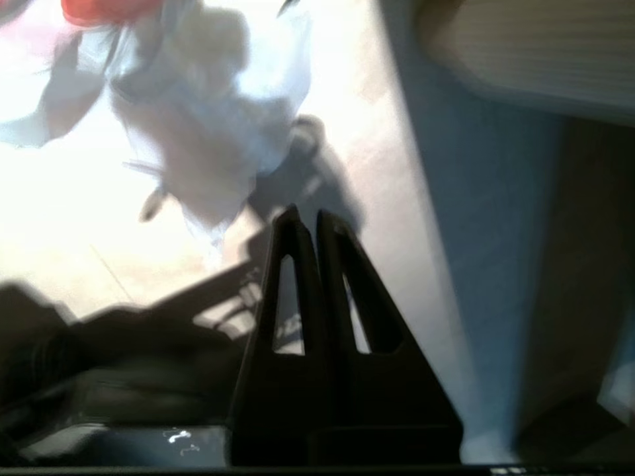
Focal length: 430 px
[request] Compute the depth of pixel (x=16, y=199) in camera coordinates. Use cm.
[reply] 50.8 cm
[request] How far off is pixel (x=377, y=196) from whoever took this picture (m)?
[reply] 0.652 m
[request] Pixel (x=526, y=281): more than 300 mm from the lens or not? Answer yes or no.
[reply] yes
